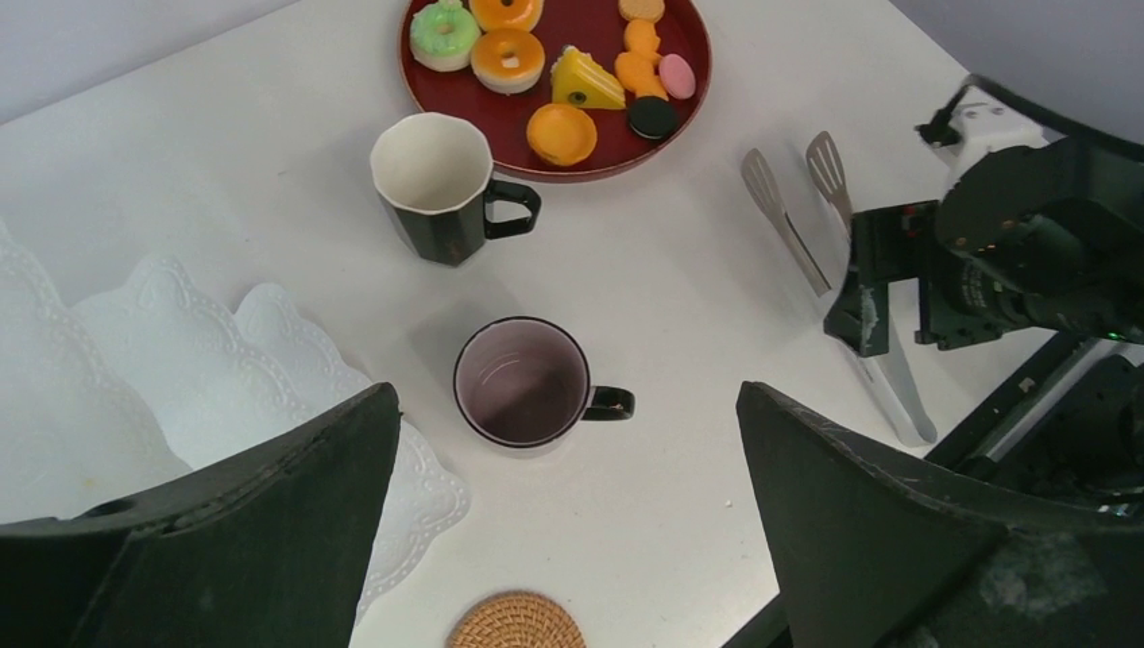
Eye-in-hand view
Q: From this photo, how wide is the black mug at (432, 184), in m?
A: Around 0.079 meters across.
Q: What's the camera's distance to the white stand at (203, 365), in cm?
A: About 31.8 centimeters from the camera.
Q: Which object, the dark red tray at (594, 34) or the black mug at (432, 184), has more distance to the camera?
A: The dark red tray is more distant.
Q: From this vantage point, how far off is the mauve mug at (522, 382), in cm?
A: Approximately 45.0 centimeters.
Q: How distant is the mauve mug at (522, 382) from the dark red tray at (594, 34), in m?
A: The distance is about 0.376 meters.
